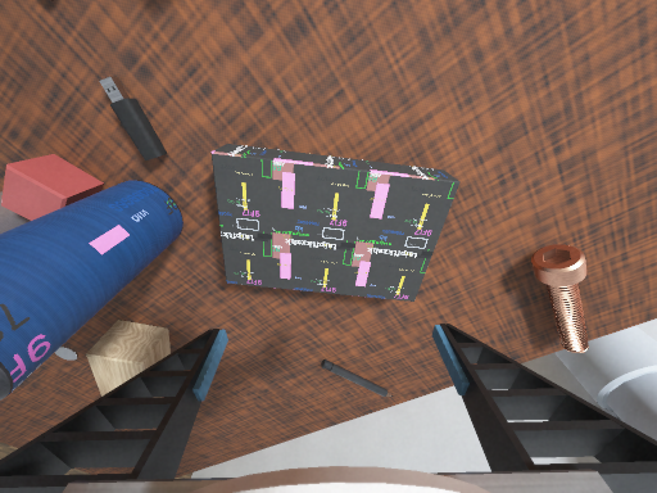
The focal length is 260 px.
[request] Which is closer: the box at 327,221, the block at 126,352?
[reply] the box
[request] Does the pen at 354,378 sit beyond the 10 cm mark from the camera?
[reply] yep
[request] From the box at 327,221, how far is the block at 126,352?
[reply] 22.7 cm
